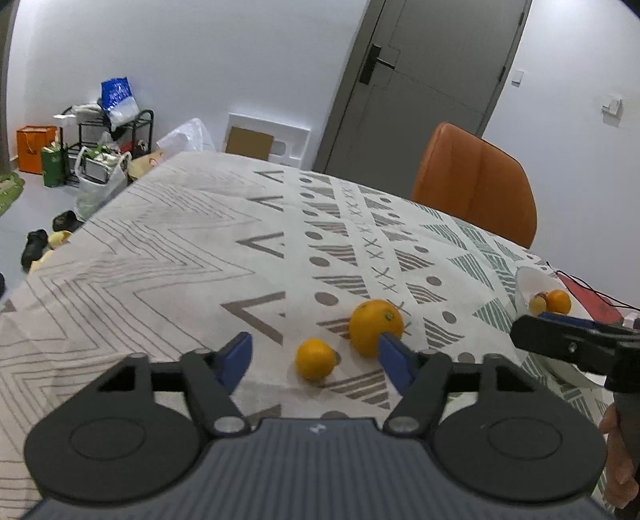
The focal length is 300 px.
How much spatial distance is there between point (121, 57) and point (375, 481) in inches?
79.74

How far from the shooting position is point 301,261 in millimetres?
257

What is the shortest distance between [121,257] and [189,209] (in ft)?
0.33

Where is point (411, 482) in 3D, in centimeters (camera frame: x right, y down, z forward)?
(1.7, 3.9, 4.1)

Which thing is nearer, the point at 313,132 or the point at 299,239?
the point at 299,239

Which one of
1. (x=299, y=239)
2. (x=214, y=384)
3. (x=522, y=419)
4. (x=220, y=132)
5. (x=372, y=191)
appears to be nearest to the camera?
(x=522, y=419)

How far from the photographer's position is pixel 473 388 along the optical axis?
0.270 ft

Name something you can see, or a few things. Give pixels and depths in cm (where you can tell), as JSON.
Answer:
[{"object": "large orange", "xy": [376, 327]}, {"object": "small orange", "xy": [315, 359], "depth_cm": 16.9}]

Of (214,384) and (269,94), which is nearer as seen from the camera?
(214,384)

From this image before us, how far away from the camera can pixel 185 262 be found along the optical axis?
0.706ft

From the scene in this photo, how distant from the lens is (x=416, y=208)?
460 mm

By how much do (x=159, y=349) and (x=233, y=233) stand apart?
0.455 feet

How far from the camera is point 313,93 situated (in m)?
1.38

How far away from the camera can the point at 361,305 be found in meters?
0.20

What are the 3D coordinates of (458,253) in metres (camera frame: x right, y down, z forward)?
(0.190, -0.019, 0.370)

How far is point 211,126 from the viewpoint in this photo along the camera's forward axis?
4.783ft

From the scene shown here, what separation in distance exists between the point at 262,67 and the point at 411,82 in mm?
794

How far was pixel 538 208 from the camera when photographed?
102.9cm
